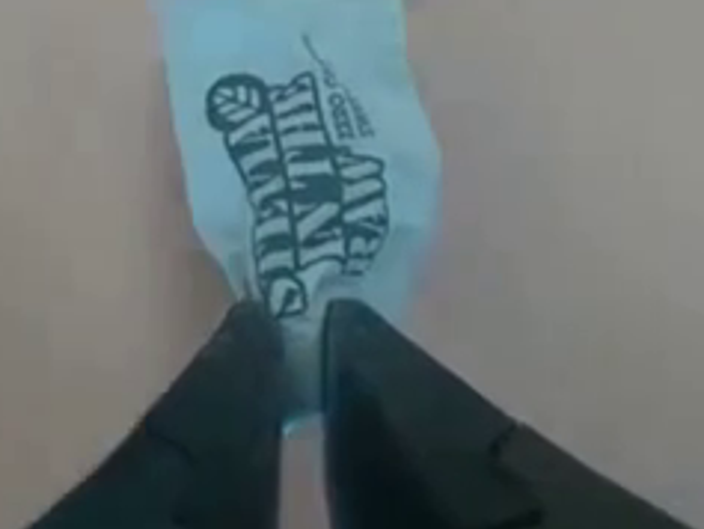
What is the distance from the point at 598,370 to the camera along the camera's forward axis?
143 mm

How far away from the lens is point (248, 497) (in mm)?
67

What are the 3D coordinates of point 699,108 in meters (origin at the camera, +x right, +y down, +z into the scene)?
(0.051, -0.024, 0.155)

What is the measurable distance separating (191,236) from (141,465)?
66 mm

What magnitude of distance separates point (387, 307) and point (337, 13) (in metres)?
0.041

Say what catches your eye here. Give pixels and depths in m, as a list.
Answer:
- white packet [298, 170]: 0.120 m

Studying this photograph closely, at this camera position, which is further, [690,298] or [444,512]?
[690,298]

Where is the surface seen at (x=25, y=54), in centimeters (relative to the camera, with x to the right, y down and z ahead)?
(-4.7, -3.0, 13.1)

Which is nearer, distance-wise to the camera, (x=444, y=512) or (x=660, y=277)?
(x=444, y=512)

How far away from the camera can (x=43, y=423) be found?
0.404 feet

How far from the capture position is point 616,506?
0.070 m

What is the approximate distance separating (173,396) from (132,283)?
0.050 metres

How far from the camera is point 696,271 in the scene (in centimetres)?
15.0

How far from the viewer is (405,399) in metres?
0.085

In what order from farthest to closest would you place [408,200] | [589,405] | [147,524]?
[589,405], [408,200], [147,524]

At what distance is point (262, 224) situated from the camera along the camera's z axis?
0.117 m

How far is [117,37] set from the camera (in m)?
0.135

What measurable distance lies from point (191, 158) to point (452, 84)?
0.047m
